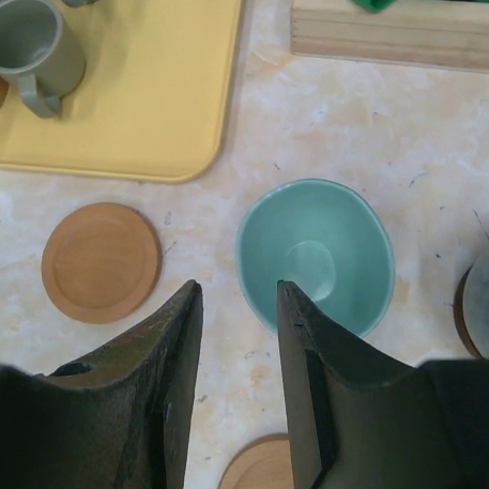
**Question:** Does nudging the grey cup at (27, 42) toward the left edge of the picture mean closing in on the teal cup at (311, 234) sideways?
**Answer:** No

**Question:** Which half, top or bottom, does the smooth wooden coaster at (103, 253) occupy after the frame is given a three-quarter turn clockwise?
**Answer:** Bottom

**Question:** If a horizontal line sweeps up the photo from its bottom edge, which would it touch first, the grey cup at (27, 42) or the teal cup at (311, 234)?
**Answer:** The teal cup

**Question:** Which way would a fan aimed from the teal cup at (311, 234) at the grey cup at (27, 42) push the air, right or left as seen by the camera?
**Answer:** Left

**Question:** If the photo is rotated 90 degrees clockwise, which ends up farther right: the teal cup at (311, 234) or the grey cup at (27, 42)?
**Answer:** The grey cup

